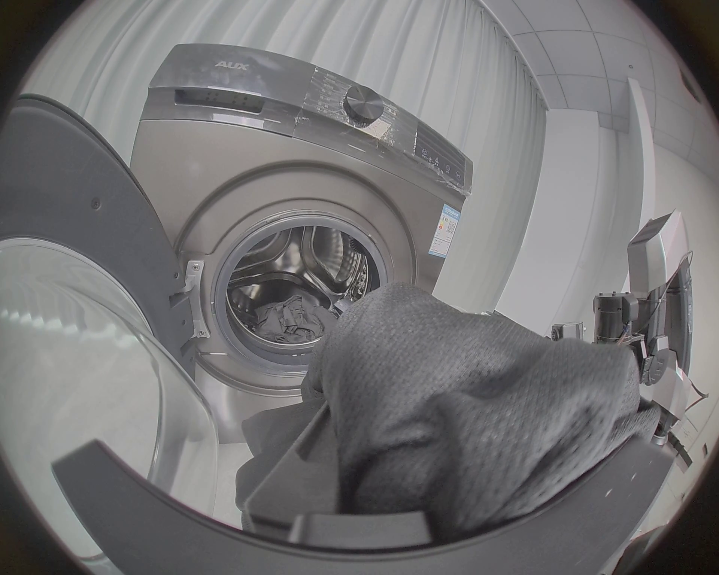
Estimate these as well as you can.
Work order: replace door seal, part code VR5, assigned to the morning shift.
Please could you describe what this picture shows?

A wide, rounded view shows a piece of grey fabric held up in front of an open washing machine that has some cloth inside it.

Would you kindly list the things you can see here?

A front-loading washing machine with its door open, grey fabric, pale curtains, a tiled ceiling and some robotic equipment are in view.

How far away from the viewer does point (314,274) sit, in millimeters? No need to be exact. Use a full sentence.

From the look of it, point (314,274) is 615 millimetres from the camera.

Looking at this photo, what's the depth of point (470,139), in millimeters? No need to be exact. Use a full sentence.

Point (470,139) is at a depth of 949 millimetres.

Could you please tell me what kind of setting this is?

Indoors, in a curtained room

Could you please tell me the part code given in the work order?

VR5

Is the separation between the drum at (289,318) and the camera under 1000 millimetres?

yes

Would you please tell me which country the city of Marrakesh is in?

Morocco

